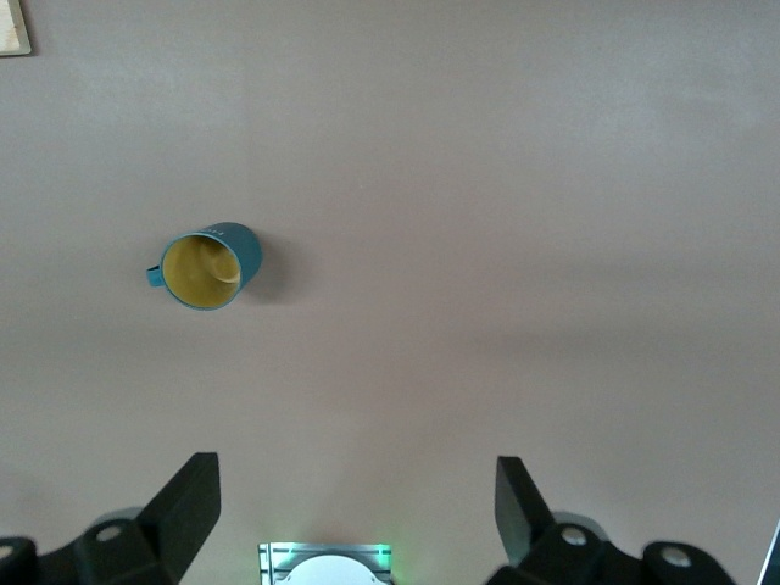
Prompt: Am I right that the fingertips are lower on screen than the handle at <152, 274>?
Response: yes

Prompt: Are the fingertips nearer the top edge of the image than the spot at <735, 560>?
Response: yes

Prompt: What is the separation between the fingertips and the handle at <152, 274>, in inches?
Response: 16

